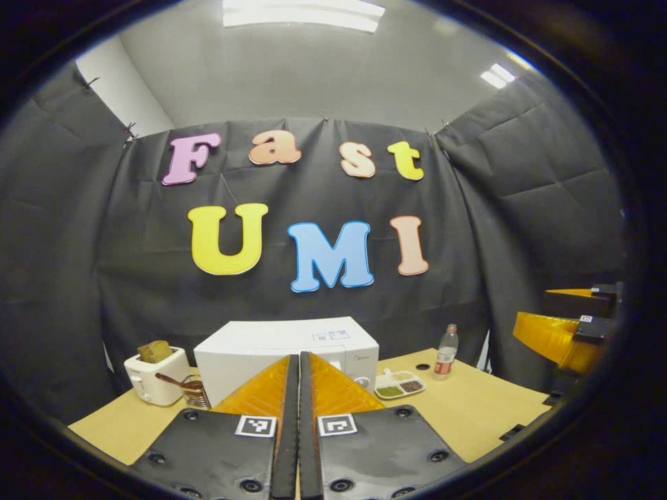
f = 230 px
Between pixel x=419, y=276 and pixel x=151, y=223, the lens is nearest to pixel x=151, y=223.
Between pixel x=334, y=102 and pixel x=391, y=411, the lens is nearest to pixel x=391, y=411.
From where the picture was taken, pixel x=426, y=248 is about 105.7 cm away.
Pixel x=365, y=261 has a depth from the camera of 96.4 cm.
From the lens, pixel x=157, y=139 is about 81.7 cm away.
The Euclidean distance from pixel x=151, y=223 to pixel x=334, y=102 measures 252.1 cm.
